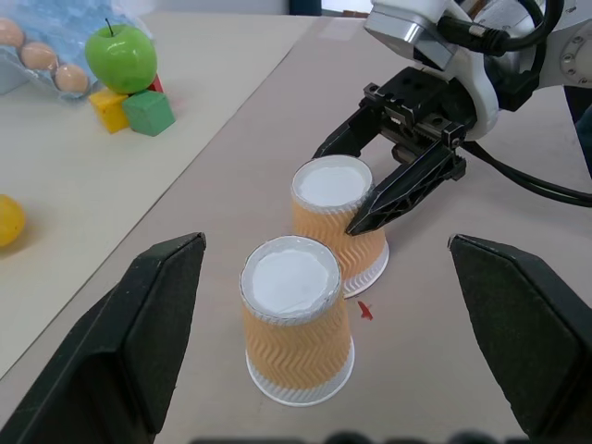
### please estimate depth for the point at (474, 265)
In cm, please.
About 9.0 centimetres

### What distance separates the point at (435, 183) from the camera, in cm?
About 23.5 centimetres

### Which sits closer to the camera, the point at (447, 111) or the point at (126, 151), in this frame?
The point at (447, 111)

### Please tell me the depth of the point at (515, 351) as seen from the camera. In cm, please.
About 7.4 centimetres

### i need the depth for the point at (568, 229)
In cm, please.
About 29.2 centimetres

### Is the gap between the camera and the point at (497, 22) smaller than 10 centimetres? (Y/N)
N

